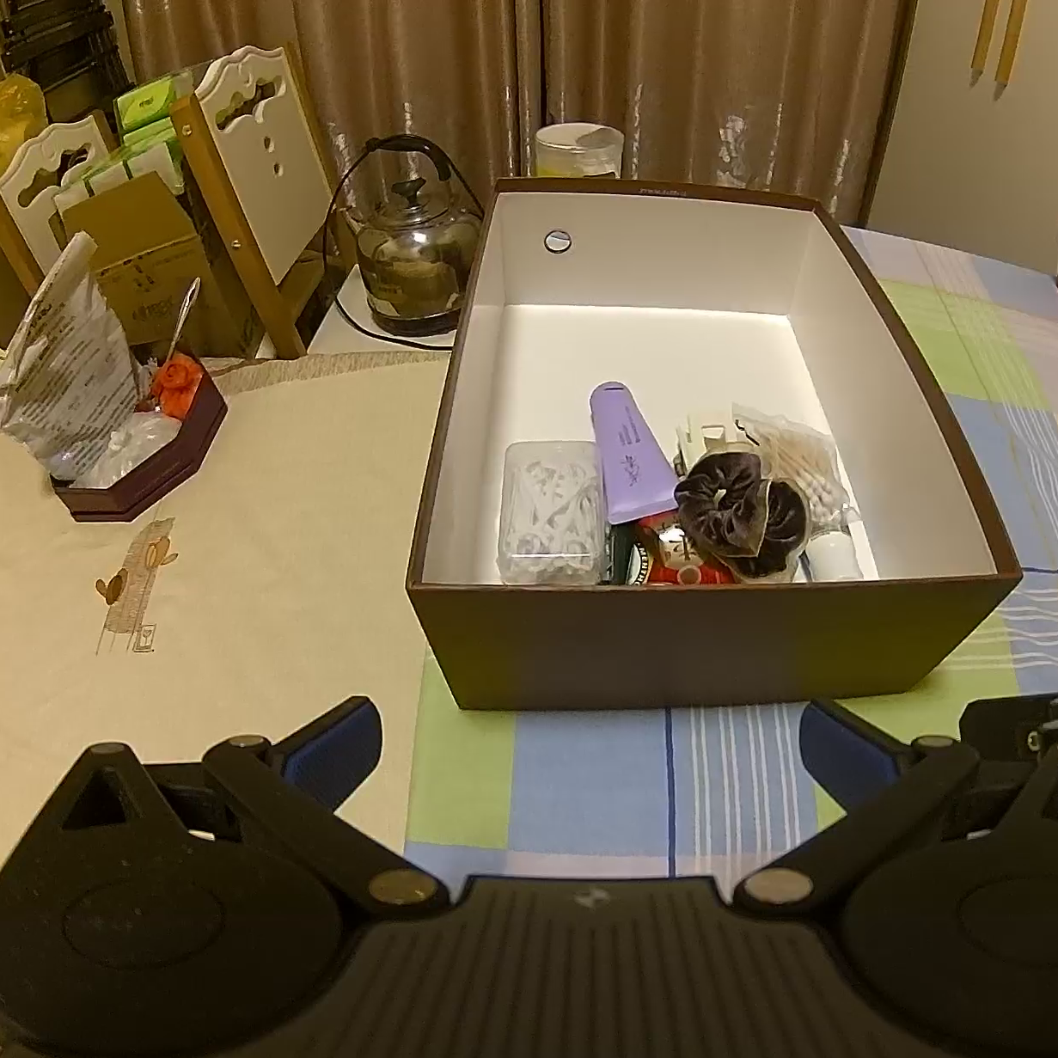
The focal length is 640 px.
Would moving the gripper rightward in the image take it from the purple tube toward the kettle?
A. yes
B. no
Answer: B
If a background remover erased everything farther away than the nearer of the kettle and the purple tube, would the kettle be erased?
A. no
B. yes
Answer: B
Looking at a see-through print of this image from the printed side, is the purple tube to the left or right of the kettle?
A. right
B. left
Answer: A
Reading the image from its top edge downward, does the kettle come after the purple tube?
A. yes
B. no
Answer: B
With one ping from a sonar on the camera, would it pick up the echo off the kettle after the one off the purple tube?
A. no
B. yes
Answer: B
